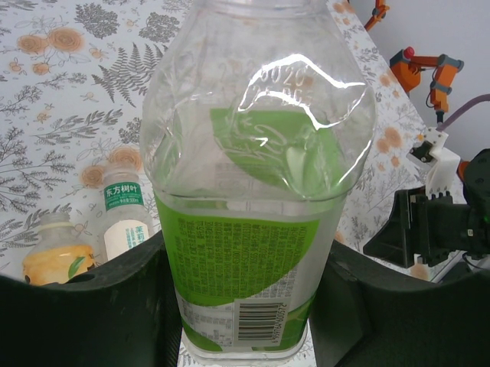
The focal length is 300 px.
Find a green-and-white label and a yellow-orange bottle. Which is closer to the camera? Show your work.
Green-and-white label: at (119, 194), depth: about 32.9 cm
Yellow-orange bottle: at (60, 258), depth: about 27.6 cm
Comparison: 27.6 < 32.9
Closer: yellow-orange bottle
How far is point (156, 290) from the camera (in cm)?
8.8
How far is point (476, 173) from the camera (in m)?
0.290
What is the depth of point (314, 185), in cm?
7.1
